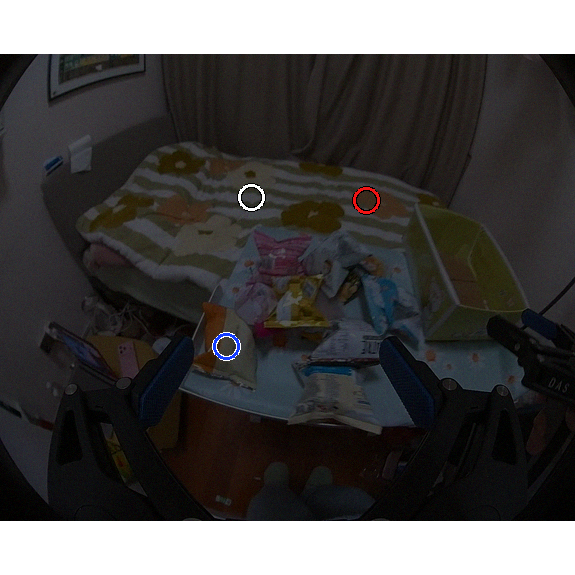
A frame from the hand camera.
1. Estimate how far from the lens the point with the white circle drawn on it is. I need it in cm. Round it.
101 centimetres.
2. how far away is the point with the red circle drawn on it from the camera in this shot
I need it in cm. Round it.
105 centimetres.
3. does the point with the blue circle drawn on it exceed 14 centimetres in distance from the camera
Yes.
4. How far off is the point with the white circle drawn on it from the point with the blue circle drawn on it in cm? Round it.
86 centimetres.
